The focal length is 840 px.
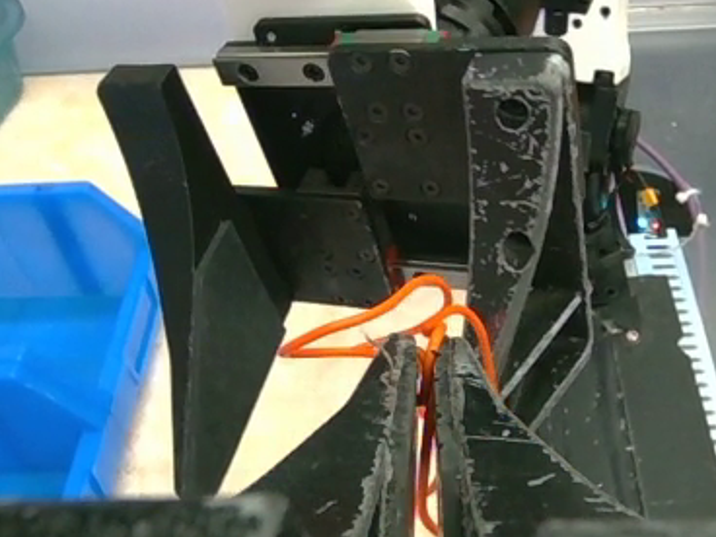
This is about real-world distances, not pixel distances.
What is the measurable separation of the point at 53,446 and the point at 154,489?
6.9 cm

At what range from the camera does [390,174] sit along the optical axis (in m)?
0.229

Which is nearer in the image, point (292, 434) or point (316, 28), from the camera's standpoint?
point (316, 28)

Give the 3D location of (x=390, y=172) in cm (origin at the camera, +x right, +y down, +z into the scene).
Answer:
(0.9, -2.6, 22.8)

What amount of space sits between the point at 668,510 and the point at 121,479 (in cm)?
35.2

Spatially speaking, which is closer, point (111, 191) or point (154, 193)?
point (154, 193)

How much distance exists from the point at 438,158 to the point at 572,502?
0.151 meters

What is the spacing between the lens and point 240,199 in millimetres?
256

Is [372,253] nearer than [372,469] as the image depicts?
No

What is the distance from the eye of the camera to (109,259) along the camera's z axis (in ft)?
2.105

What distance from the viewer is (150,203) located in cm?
23.6

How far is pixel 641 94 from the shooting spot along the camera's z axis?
0.769 metres

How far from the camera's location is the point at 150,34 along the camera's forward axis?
3.015 feet

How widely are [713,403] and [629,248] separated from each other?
14.0cm

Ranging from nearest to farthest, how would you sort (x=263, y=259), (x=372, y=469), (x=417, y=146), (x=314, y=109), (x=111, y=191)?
(x=372, y=469), (x=417, y=146), (x=314, y=109), (x=263, y=259), (x=111, y=191)

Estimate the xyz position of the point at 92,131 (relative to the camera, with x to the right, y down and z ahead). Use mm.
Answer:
(-251, -131, 821)

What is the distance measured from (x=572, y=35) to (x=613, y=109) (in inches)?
2.18

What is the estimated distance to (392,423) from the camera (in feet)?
0.330

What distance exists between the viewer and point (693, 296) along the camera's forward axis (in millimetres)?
610

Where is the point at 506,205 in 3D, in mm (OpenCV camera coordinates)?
(35, -15, 195)

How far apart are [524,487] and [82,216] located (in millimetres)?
573

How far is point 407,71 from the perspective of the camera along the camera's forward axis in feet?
0.662

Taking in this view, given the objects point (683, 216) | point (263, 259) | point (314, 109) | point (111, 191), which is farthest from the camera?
point (111, 191)
